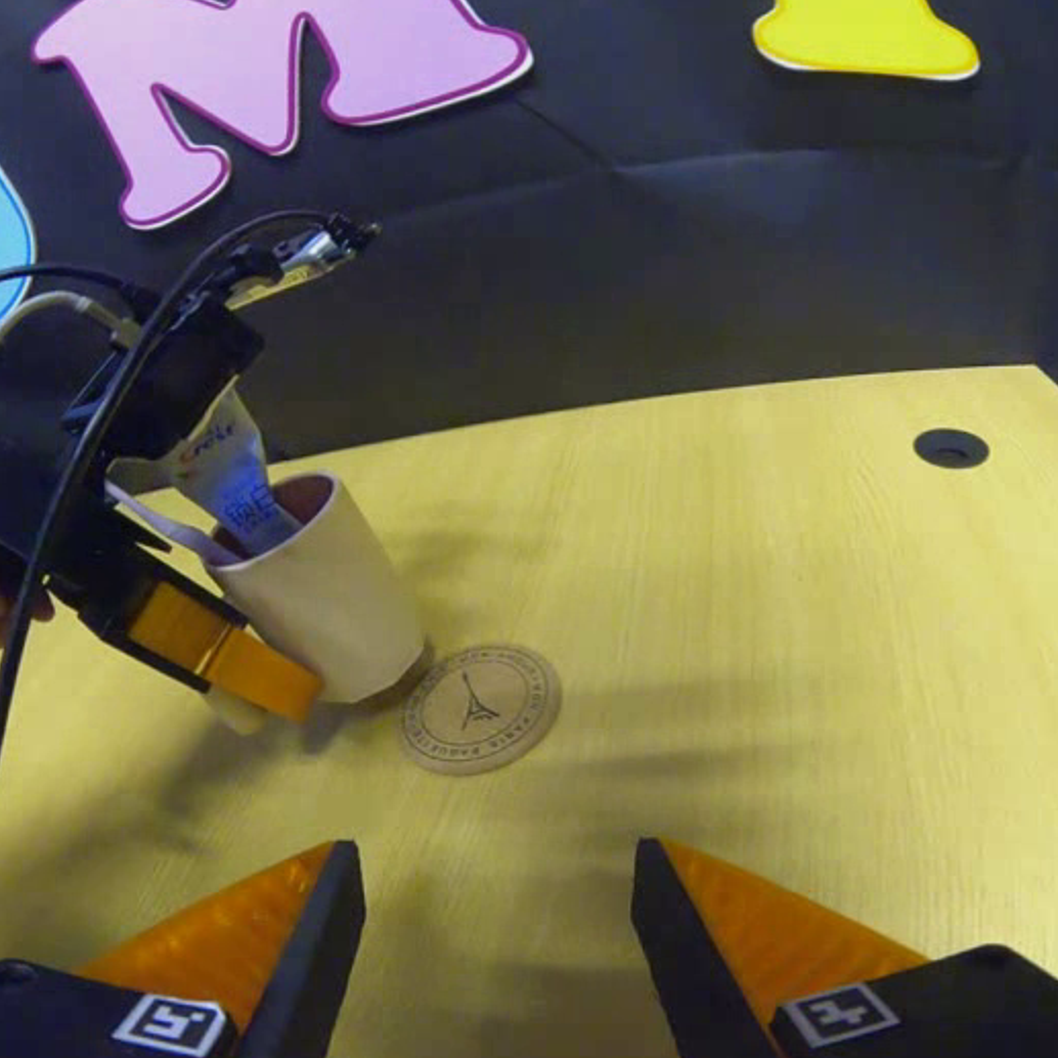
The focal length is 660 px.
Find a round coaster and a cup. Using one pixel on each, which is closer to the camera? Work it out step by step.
Round coaster: at (483, 704), depth ≈ 32.5 cm
Cup: at (328, 602), depth ≈ 29.0 cm
Compare the depths: 29.0 < 32.5
Closer to the camera: cup
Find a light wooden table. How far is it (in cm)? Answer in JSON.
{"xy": [911, 694], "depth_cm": 24.1}
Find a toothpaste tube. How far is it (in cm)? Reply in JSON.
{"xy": [236, 479], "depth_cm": 28.5}
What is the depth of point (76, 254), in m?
0.467
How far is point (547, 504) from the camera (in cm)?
45.6
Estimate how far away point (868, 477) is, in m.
0.366
